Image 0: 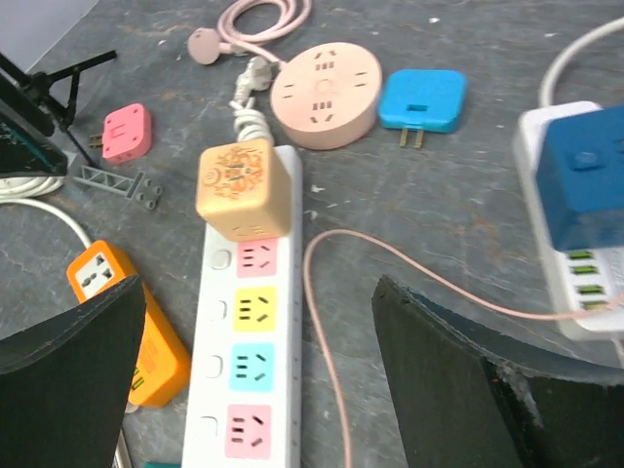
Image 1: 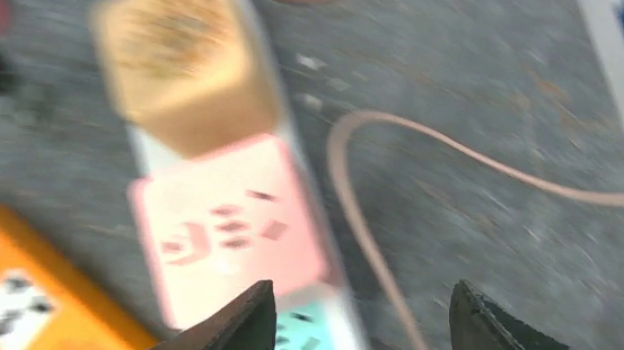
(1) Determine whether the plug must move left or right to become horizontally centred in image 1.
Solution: Right
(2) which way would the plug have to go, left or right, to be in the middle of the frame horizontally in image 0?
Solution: Left
